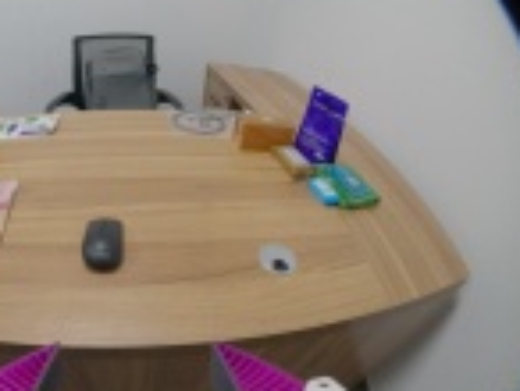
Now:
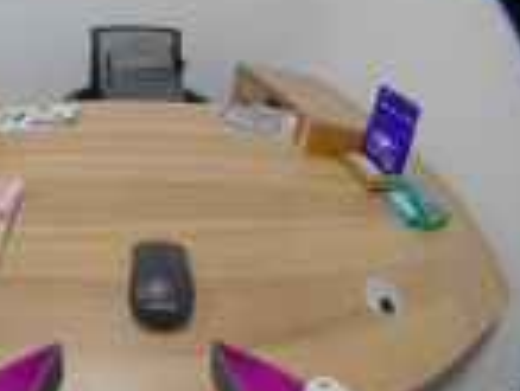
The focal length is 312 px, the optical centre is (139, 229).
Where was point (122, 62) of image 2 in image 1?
[101, 69]
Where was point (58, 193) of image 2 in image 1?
[42, 189]
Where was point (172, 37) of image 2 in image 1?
[146, 43]
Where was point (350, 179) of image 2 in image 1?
[279, 169]
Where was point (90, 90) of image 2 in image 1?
[74, 94]
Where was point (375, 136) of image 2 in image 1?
[308, 131]
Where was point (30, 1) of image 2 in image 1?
[17, 11]
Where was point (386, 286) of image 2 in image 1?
[283, 251]
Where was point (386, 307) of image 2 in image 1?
[279, 266]
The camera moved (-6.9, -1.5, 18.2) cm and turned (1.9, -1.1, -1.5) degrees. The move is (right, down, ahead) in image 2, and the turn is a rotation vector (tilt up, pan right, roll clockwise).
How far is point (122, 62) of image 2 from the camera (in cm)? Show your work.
Same point in image 1: (101, 69)
Lens distortion: too large to triangulate
Depth ~ 119.3 cm
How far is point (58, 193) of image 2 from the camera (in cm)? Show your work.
Same point in image 1: (42, 189)
Lens distortion: small
With the camera's turn undone = (42, 189) rotated by (-1.9, 1.1, 1.5) degrees = (50, 197)
Disparity in x = 50 - 58 = -8 px, too small to triangulate
Depth ~ 42.5 cm
